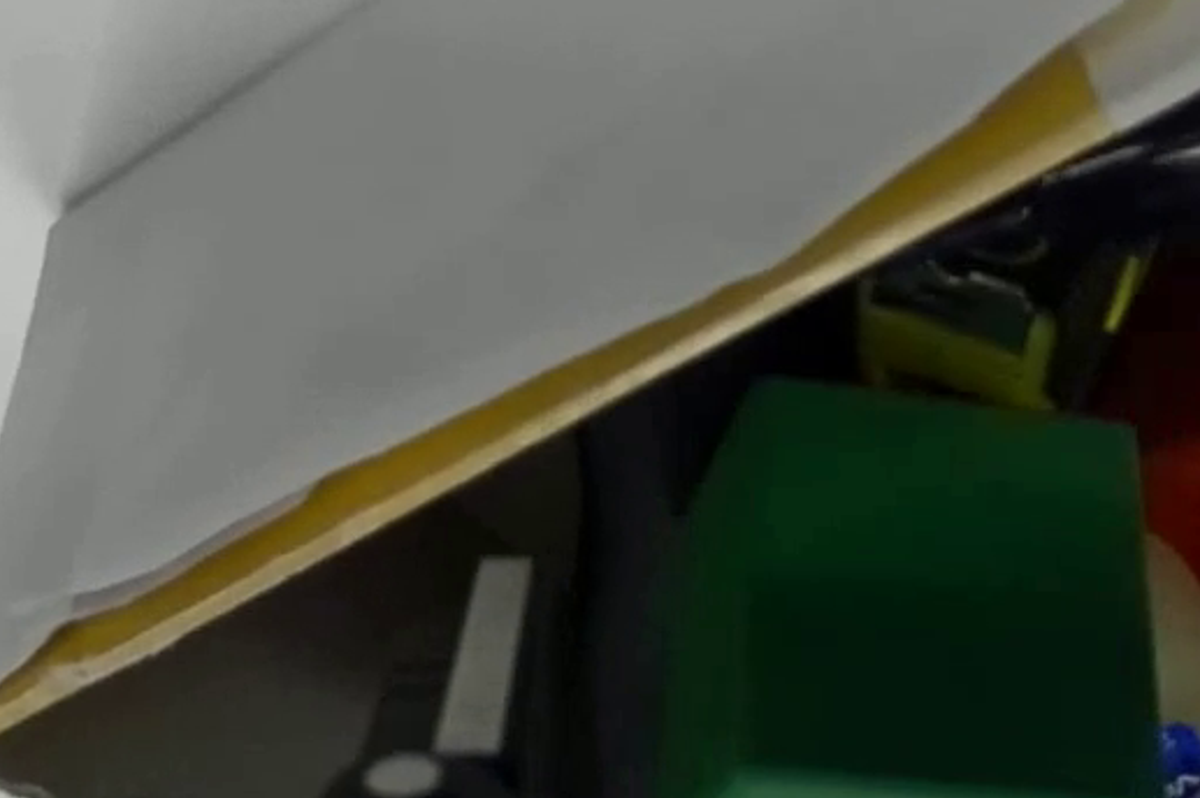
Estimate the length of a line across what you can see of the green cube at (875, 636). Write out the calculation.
Actual span ≈ 5.6 cm
Endpoints: (674, 618), (1153, 661)
Span in pixels = √((1153 - 674)² + (661 - 618)²) = 481 px
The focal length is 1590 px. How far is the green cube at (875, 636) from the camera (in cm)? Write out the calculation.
Distance = focal length · actual span / span in pixels = 1590 · 5.6 / 481 = 18.5 cm
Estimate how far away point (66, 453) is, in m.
0.204
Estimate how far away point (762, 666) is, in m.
0.176
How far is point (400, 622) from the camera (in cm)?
28.8
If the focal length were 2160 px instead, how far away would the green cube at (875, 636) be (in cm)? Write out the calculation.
Distance = focal length · actual span / span in pixels = 2160 · 5.6 / 481 = 25.1 cm
